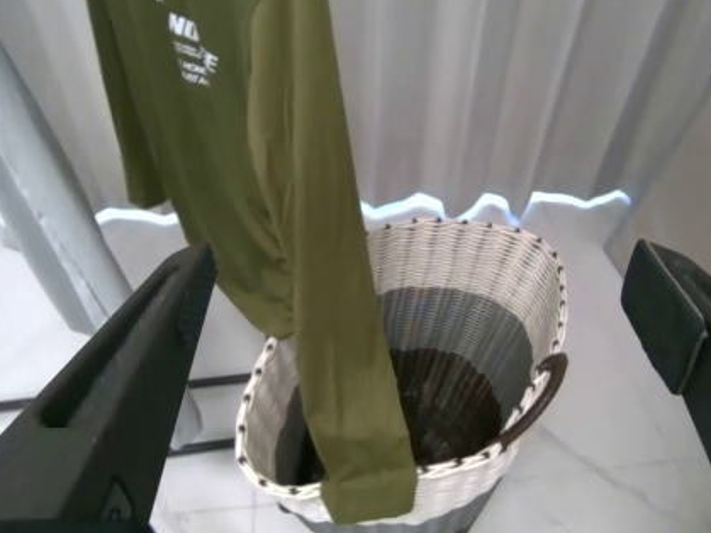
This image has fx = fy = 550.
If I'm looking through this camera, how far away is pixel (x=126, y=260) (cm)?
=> The camera is 138 centimetres from pixel (x=126, y=260).
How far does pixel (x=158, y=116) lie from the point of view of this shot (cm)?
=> I'd say 64 centimetres.
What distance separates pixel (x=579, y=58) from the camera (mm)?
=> That's 1247 millimetres.
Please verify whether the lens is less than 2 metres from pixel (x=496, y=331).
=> yes
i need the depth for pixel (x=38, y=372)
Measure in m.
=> Around 1.16 metres.
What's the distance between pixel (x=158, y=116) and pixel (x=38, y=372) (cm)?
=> I'd say 78 centimetres.
